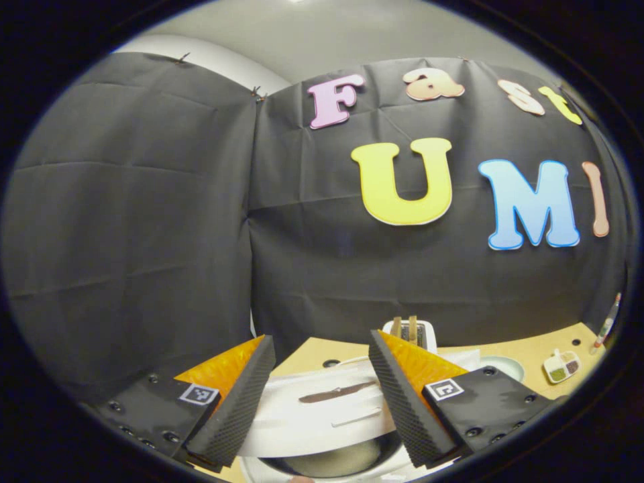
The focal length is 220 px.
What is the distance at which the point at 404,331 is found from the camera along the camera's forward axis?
45.1 centimetres

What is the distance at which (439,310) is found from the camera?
591 millimetres

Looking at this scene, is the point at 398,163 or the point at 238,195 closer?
the point at 398,163

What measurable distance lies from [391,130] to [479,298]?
73.4 cm

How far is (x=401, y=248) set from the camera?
65.0 cm

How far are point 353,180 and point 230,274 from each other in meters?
0.660

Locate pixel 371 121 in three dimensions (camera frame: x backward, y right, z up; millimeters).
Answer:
(-708, 198, 540)

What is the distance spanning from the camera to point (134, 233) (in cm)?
50.0

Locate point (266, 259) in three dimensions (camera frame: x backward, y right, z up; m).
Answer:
(-0.915, -0.243, -0.089)

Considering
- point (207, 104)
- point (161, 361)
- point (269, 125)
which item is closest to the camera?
point (161, 361)

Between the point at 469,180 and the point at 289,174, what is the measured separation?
2.322 feet

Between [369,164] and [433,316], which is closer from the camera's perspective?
[433,316]

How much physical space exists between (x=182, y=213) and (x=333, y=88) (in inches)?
37.19

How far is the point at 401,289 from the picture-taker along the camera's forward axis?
25.55 inches

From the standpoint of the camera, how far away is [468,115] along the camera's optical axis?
49.7 centimetres

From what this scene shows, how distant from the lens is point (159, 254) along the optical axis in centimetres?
58.3

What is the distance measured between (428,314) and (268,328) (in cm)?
71.3

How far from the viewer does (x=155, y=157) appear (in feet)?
1.798

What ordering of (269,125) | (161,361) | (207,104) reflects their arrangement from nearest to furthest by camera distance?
(161,361) → (207,104) → (269,125)

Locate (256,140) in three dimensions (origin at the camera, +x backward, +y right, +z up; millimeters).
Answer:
(-998, -347, 618)

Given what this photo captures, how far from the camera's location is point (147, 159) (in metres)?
0.522

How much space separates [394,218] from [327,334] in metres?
0.558

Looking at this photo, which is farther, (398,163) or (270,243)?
(270,243)
